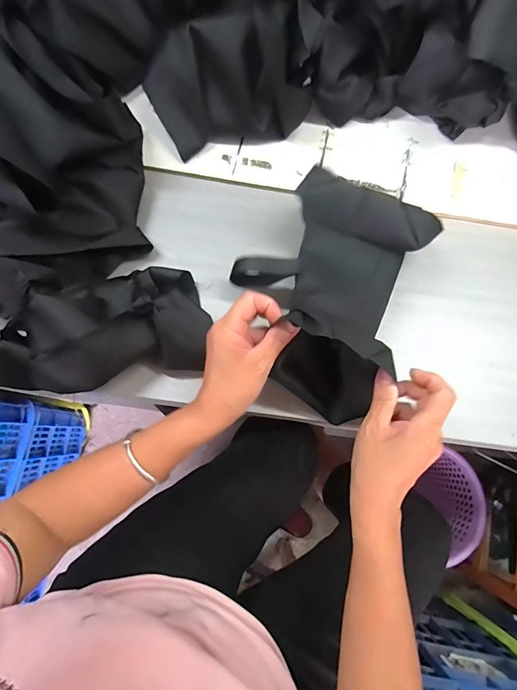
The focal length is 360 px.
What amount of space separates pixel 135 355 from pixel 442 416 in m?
0.305

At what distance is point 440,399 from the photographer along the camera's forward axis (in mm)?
321

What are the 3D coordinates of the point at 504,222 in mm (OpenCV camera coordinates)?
(327, -162, 478)

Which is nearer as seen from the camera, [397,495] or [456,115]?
[397,495]

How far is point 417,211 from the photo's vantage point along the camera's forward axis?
37.4cm

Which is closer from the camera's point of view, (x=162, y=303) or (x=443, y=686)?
(x=162, y=303)

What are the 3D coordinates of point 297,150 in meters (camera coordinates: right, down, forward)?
(0.054, -0.267, 0.493)

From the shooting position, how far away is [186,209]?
480 millimetres

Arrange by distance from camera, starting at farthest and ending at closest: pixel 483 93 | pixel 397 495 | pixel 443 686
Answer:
pixel 443 686, pixel 483 93, pixel 397 495

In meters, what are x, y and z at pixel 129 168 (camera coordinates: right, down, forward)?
(-0.164, -0.224, 0.458)

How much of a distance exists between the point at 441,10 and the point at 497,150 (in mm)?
187

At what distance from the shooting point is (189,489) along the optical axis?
0.497 metres

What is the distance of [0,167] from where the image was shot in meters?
0.348

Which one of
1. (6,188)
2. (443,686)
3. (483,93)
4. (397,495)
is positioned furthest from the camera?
(443,686)

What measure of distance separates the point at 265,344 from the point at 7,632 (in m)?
0.264

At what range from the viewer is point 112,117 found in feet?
1.344

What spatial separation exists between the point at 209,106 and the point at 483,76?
334 millimetres

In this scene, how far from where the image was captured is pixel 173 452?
34.1 cm

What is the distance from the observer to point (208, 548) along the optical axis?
0.480 metres

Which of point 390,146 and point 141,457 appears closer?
point 141,457

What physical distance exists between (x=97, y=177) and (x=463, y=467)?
3.080 ft

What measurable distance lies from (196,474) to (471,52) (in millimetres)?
602

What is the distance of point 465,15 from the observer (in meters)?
0.393
